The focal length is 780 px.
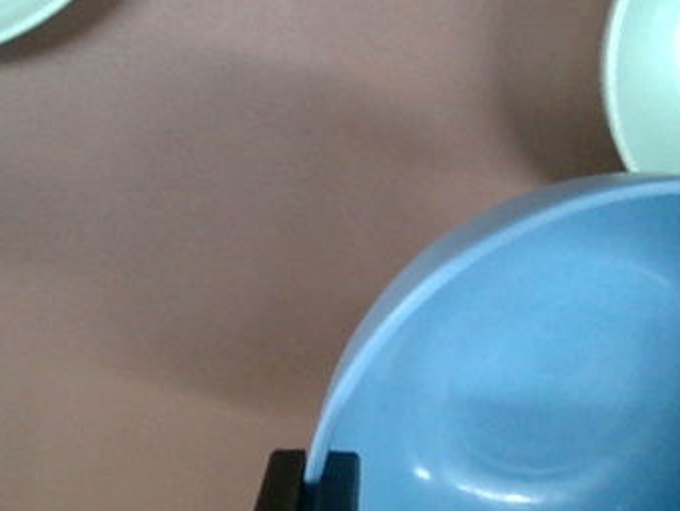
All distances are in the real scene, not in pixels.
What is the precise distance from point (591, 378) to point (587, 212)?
4.9cm

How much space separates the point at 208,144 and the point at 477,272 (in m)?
0.15

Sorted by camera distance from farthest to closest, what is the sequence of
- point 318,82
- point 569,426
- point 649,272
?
point 318,82
point 569,426
point 649,272

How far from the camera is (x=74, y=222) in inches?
12.24

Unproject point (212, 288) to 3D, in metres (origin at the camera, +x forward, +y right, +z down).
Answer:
(0.317, -0.052, 0.013)

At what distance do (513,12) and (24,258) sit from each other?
0.21 meters

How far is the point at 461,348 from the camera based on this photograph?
19.1cm

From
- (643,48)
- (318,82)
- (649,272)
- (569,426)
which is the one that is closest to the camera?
(649,272)

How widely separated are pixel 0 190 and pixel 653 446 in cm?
25.3

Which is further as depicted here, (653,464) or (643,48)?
(643,48)

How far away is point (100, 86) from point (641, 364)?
0.712ft

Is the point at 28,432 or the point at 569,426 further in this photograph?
the point at 28,432

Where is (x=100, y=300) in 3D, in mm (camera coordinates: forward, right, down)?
(319, -98, 18)

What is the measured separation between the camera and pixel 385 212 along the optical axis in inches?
12.02

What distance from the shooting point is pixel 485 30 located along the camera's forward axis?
0.935ft

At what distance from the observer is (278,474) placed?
0.495ft

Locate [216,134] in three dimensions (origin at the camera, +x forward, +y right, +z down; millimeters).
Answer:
(300, -48, -47)

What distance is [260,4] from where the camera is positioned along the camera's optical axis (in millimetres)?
285

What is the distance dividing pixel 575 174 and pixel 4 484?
276 mm

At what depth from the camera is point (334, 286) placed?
315 millimetres

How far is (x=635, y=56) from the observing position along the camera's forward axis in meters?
0.27

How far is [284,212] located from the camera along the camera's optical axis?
0.31 metres

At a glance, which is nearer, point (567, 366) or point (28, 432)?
point (567, 366)
